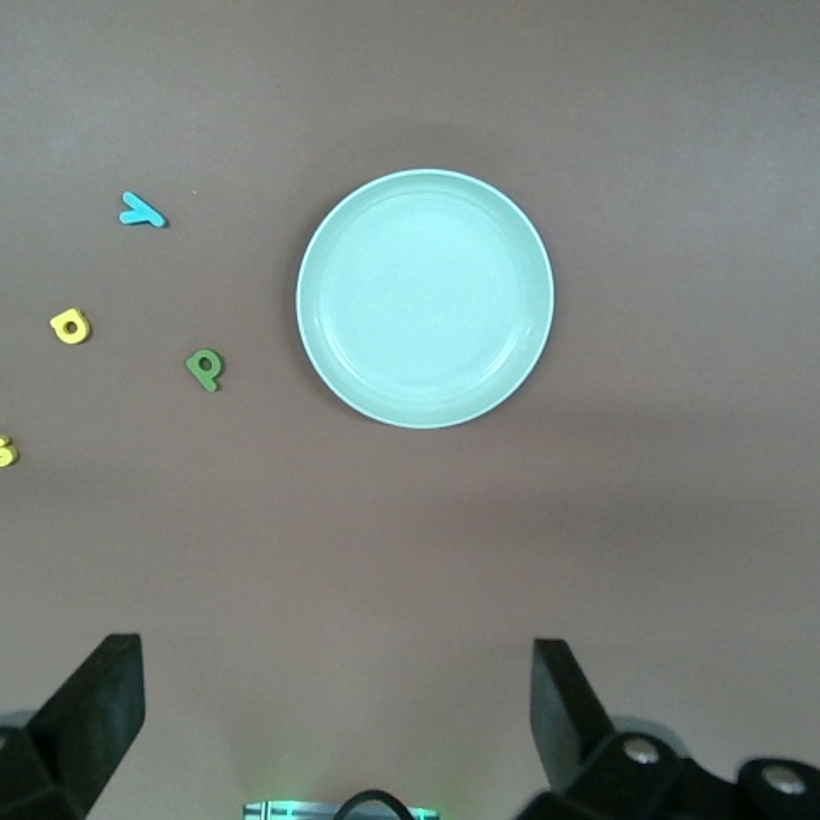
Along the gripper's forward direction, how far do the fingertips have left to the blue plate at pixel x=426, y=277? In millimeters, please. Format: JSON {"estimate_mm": 377}
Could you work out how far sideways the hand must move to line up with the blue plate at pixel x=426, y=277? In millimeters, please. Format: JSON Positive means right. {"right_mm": 45}
